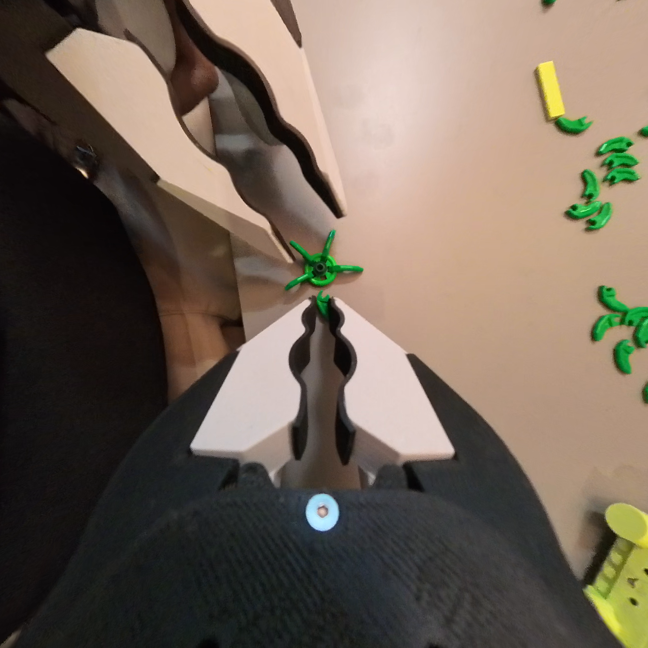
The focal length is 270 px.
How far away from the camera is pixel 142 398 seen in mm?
155

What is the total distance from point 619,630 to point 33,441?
0.29m

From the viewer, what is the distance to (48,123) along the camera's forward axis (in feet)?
0.57

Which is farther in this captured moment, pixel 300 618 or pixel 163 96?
pixel 163 96

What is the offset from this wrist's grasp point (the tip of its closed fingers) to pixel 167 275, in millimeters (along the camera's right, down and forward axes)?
(-104, -18, 29)

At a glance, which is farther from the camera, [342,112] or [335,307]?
[342,112]

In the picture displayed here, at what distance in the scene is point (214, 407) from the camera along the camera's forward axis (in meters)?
0.07

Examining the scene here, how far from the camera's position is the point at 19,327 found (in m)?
0.12

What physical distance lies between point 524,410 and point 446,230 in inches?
4.48

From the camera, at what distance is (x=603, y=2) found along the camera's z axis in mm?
161

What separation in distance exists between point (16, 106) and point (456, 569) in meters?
0.29

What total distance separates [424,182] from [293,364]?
138 mm

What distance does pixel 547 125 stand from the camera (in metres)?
0.16

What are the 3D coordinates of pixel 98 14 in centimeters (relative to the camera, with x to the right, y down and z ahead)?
(-8.3, -11.4, 10.0)

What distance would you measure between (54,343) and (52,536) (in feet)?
0.28

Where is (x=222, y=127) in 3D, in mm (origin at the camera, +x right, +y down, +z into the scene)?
(-61, -118, 163)

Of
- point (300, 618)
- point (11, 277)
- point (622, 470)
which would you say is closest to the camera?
point (300, 618)

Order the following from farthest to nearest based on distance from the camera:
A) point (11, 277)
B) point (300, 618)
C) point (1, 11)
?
1. point (11, 277)
2. point (1, 11)
3. point (300, 618)

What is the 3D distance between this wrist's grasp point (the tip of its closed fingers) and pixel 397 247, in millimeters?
54

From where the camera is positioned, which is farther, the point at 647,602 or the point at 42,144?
the point at 42,144

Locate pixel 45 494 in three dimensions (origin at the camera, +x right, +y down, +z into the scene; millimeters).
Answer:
(-124, 76, 121)

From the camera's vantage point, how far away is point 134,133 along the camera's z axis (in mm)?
95

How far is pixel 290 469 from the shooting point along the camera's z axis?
0.514ft

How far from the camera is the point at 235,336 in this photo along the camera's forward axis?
0.581 ft

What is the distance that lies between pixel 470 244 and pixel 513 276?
0.101ft

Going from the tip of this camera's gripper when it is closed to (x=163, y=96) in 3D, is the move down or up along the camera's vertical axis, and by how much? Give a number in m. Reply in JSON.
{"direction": "up", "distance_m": 0.065}

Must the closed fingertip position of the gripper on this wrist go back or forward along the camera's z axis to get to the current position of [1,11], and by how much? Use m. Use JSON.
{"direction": "back", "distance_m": 0.076}
